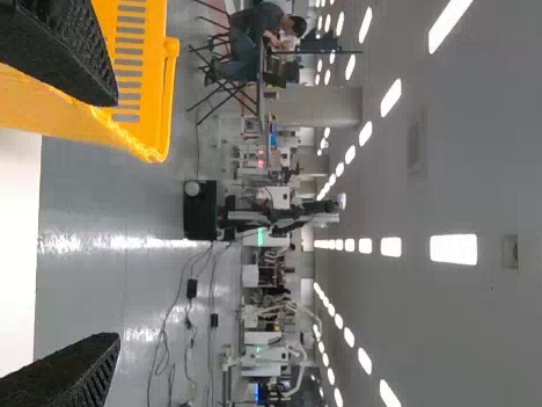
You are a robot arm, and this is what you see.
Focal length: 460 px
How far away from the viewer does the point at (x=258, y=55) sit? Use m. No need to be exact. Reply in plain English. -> About 4.7 m from the camera.
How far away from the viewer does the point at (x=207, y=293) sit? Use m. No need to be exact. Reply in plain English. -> About 5.8 m from the camera.
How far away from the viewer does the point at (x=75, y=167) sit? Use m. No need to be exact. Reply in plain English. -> About 2.3 m from the camera.
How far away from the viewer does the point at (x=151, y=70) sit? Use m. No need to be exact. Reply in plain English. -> About 0.5 m from the camera.
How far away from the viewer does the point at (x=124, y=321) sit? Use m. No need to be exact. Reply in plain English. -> About 3.0 m from the camera.
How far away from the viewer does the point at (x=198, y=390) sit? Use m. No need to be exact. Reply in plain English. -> About 5.3 m from the camera.
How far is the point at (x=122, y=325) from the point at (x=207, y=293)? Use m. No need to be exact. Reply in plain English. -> I get 2.9 m.
